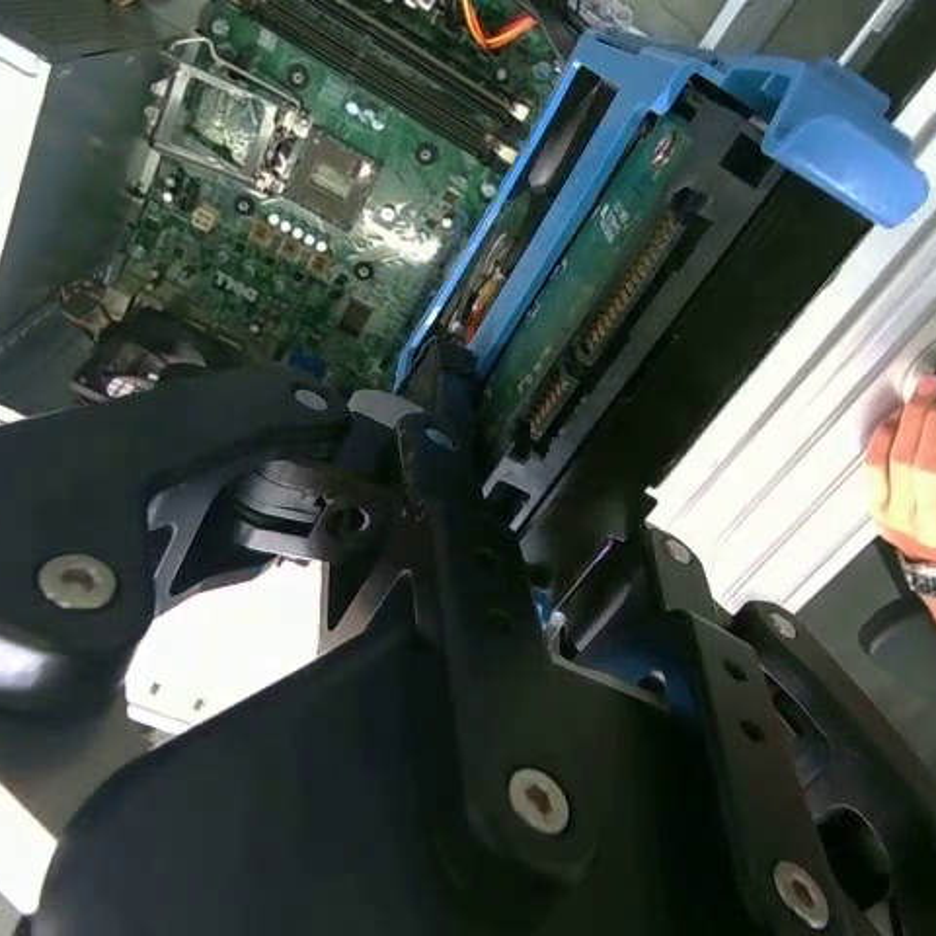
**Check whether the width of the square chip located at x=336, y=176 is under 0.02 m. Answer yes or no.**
No

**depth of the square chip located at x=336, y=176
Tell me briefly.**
Maybe 0.420 m.

